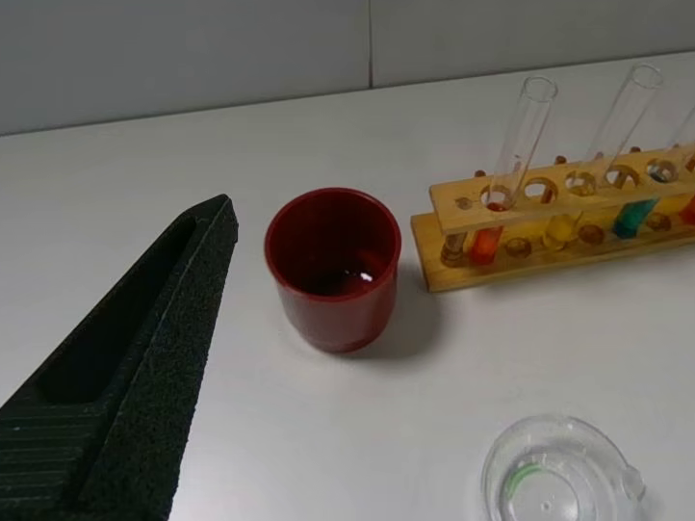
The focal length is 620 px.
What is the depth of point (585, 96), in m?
0.586
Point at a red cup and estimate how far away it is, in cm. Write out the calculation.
Location: (331, 235)
Edges: (312, 190), (368, 342)
Size in pixels = √((368 - 312)² + (342 - 190)²) = 162 px
True size ≈ 10.9 cm
Distance = focal length · true size / size in pixels = 620 · 10.9 / 162 = 41.7 cm
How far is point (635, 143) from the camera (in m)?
0.556
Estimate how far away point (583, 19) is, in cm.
56.4
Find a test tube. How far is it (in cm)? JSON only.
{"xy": [635, 95], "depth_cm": 33.7}
